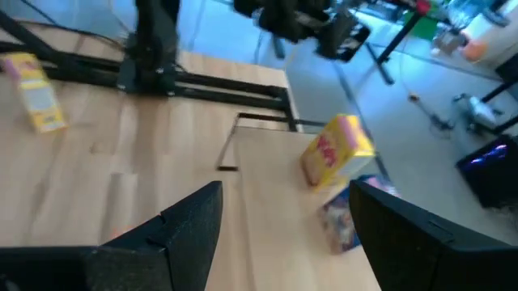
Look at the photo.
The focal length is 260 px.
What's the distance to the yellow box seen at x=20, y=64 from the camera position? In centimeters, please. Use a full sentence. The estimated depth of the yellow box seen at x=20, y=64 from the camera is 41.2 cm.
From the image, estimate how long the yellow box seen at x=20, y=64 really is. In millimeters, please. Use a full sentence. The actual length of the yellow box seen at x=20, y=64 is close to 140 mm.
